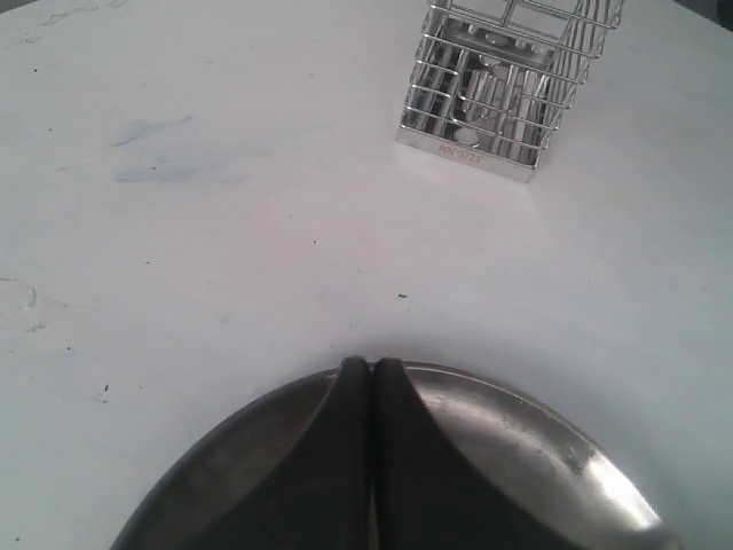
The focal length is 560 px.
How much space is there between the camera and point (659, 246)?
373 mm

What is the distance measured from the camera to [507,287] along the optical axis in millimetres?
335

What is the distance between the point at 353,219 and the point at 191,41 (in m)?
0.201

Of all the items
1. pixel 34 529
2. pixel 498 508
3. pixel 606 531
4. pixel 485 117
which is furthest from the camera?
pixel 485 117

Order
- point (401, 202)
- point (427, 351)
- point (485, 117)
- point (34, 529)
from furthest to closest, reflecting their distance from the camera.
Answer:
1. point (485, 117)
2. point (401, 202)
3. point (427, 351)
4. point (34, 529)

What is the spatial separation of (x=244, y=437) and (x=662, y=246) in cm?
28.9

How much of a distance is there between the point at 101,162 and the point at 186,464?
0.648ft

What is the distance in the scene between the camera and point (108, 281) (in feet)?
0.977

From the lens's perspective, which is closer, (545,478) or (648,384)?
(545,478)

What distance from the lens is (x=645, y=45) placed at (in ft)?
1.725

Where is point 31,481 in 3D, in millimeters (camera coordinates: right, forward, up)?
(-139, 237, -97)

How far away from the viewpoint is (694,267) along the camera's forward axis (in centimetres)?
36.6

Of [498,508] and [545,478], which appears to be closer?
[498,508]

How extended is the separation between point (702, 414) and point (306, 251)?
231mm

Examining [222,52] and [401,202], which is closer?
[401,202]

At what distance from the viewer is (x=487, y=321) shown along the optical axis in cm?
31.7

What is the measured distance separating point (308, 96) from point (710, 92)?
1.149 ft

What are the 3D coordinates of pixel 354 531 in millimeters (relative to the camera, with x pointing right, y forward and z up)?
(-1, 62, -31)

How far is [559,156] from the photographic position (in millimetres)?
414

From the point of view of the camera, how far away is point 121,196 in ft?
1.091

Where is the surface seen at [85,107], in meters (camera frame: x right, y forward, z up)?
(-0.183, 0.371, 0.093)

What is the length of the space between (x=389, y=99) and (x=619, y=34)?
0.843ft

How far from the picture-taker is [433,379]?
28.0 cm
